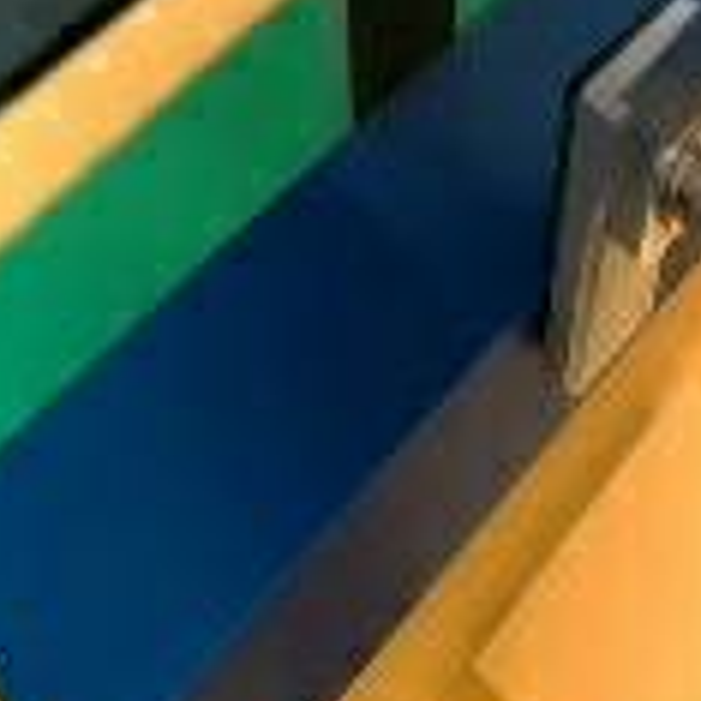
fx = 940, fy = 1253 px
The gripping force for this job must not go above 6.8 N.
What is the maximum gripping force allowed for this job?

The maximum gripping force allowed is 6.8 N.

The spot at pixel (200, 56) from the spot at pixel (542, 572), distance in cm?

roughly 15 cm

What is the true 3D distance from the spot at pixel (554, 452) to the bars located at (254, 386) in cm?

roughly 10 cm

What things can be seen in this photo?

There is a wide blue strip, a green strip, yellow-orange pieces, a dark grey strip and a shiny metallic block.

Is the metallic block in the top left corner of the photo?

No, the metallic block is on the right side of the photo.

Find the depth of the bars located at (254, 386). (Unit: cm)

roughly 12 cm

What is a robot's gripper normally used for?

It is normally used for grasping, holding and moving objects.

